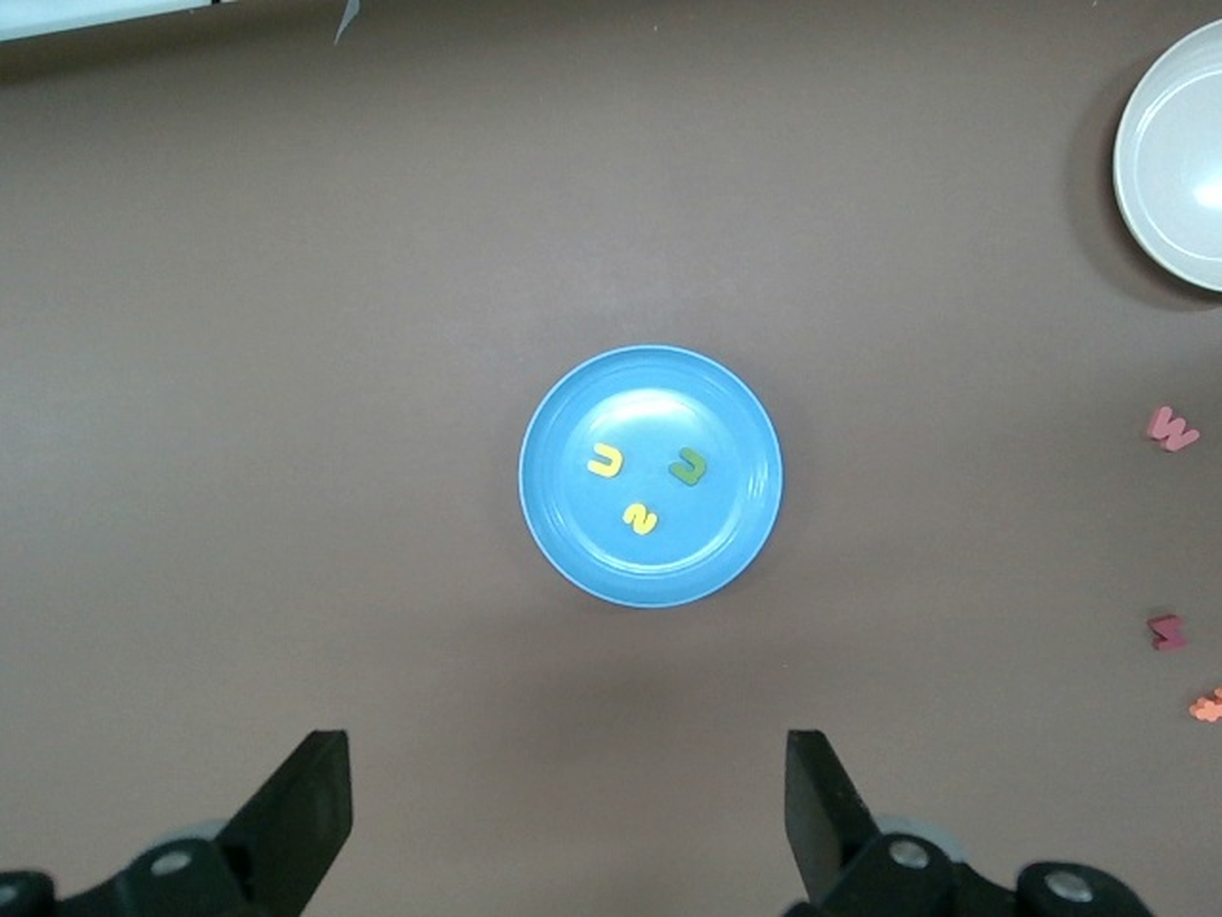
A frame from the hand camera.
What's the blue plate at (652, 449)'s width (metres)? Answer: 0.197 metres.
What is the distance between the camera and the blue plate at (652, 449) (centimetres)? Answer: 57.3 centimetres.
